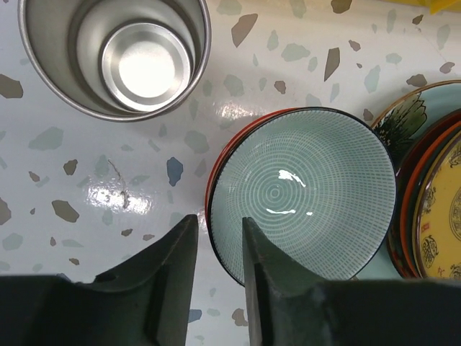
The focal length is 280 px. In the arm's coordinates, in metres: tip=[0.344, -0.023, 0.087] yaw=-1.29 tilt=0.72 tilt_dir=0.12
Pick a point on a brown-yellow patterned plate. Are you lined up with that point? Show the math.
Brown-yellow patterned plate: pixel (437, 213)
Spot straight below the gripper: (214, 206)
Gap right in the image ≈ 0.162 m
Gap up in the image ≈ -0.009 m
Image right, in the arm's axes = (cos(yaw), sin(yaw)) = (cos(-1.29), sin(-1.29)) = (0.277, -0.961)
Image up, in the arm's axes = (-sin(yaw), cos(yaw)) = (0.961, 0.277)
Move = gap right × image right + gap up × image up = 0.162 × (0.277, -0.961) + (-0.009) × (0.961, 0.277) = (0.036, -0.158) m
Goal = tip + move = (0.344, -0.023) + (0.036, -0.158) = (0.380, -0.181) m
Length of the move = √(0.036² + (-0.158)²) = 0.162 m
Lined up (within 0.02 m)? 0.162 ≥ 0.02, so no
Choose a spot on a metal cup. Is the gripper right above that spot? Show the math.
Metal cup: pixel (124, 60)
Spot straight below the gripper: (214, 206)
Gap right in the image ≈ -0.061 m
Gap up in the image ≈ 0.096 m
Image right, in the arm's axes = (cos(yaw), sin(yaw)) = (cos(-1.29), sin(-1.29)) = (0.277, -0.961)
Image up, in the arm's axes = (-sin(yaw), cos(yaw)) = (0.961, 0.277)
Move = gap right × image right + gap up × image up = -0.061 × (0.277, -0.961) + 0.096 × (0.961, 0.277) = (0.075, 0.085) m
Goal = tip + move = (0.344, -0.023) + (0.075, 0.085) = (0.419, 0.062) m
Length of the move = √(0.075² + 0.085²) = 0.113 m
Lined up (within 0.02 m)? 0.113 ≥ 0.02, so no
